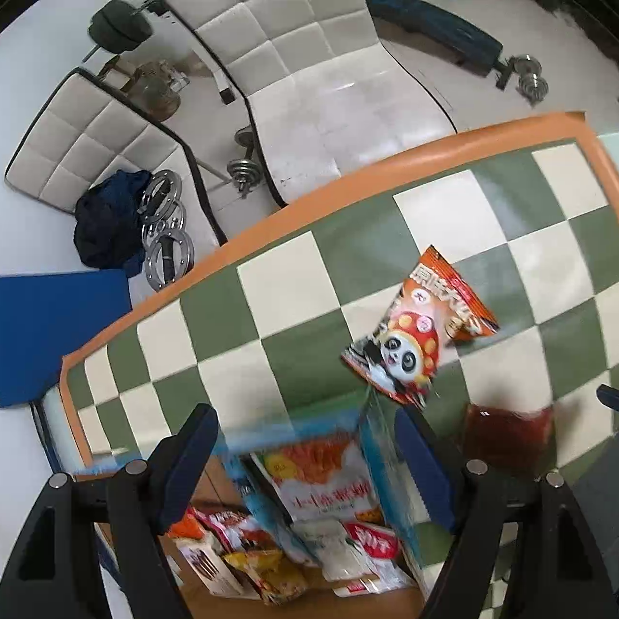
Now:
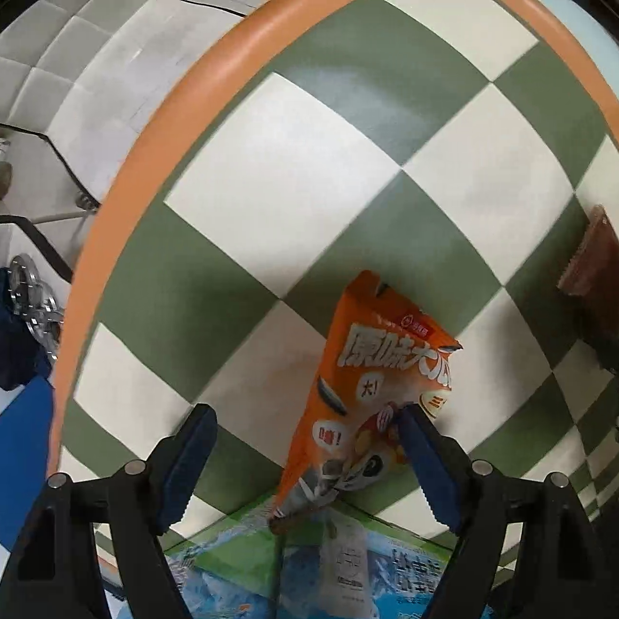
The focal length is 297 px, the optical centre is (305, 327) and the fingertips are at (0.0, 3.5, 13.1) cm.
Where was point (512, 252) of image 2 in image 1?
[546, 309]
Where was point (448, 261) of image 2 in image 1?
[510, 295]
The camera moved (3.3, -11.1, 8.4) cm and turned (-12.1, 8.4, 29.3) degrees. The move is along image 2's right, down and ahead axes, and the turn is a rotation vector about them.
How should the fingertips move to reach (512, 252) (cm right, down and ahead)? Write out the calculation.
In image 1: (546, 309)
Lens distortion: too large to triangulate
Estimated depth ≈ 11.5 cm
Right of the camera ≈ 10.1 cm
Down from the camera ≈ -3.6 cm
From the fingertips = (right, down, depth) − fingertips = (10.1, -3.6, 11.5) − (0.0, 3.5, 13.1) = (10.1, -7.1, -1.6) cm
Between the fingers? no
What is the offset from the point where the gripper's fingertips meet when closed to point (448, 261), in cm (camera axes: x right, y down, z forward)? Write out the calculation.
In image 1: (510, 295)
Lens distortion: too large to triangulate
Estimated depth ≈ 11.9 cm
Right of the camera ≈ 6.4 cm
Down from the camera ≈ -2.9 cm
From the fingertips = (right, down, depth) − fingertips = (6.4, -2.9, 11.9) − (0.0, 3.5, 13.1) = (6.4, -6.4, -1.2) cm
Between the fingers? no
